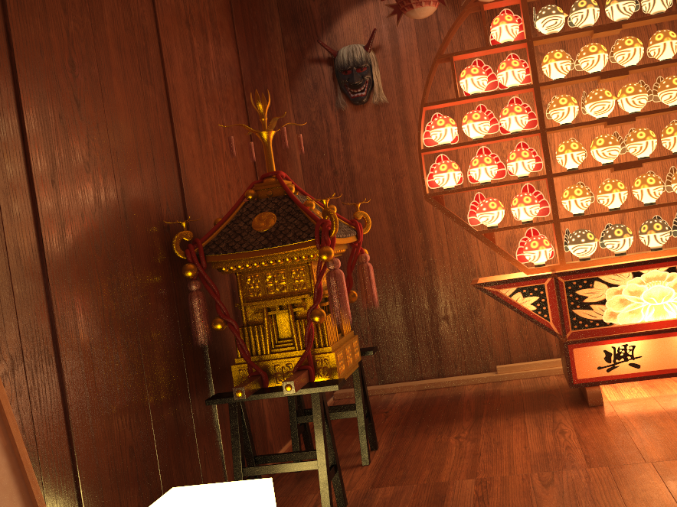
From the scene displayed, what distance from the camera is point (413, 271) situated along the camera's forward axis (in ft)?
13.1

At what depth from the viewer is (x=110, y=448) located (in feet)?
6.28

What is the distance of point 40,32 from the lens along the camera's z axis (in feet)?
6.10

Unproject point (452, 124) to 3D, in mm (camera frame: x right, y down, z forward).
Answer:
(563, -637, 3285)

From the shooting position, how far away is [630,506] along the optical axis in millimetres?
1941

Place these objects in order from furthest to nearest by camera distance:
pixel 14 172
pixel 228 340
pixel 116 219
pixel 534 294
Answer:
pixel 534 294 → pixel 228 340 → pixel 116 219 → pixel 14 172

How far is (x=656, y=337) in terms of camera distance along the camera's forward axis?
2970mm

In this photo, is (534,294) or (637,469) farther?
(534,294)

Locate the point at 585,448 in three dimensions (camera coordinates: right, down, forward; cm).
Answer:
(93, 73, 248)

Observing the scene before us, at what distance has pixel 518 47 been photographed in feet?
10.6

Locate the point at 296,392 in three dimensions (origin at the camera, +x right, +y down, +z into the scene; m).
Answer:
(-0.13, 0.45, 2.23)

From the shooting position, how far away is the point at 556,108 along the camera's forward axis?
3.15 meters

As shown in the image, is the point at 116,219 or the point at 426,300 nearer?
the point at 116,219

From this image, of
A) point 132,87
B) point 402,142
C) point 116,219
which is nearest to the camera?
point 116,219

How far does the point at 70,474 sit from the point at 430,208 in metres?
2.63

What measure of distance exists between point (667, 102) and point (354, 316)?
208cm

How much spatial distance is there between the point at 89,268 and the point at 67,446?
1.57 ft

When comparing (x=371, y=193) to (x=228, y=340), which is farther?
(x=371, y=193)

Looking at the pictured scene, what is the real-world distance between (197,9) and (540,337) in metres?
2.49

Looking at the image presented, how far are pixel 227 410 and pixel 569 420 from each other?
1433 millimetres

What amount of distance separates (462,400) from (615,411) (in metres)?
0.84

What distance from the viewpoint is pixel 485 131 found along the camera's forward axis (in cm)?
327

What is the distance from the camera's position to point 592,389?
3.02 m
